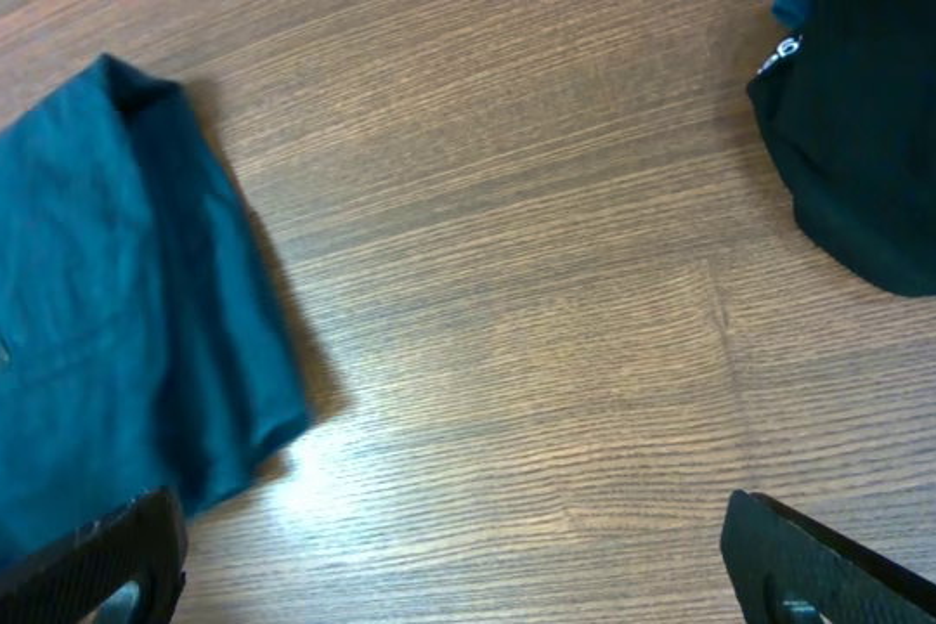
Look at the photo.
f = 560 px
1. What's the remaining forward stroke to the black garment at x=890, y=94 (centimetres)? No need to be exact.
14 centimetres
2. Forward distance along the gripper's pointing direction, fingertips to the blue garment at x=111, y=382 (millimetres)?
171 millimetres
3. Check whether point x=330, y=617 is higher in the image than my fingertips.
no
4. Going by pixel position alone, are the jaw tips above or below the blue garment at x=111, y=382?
below
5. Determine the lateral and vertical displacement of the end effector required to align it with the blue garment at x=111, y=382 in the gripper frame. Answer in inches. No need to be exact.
7 inches left, 3 inches down
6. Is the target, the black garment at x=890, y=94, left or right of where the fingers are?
right
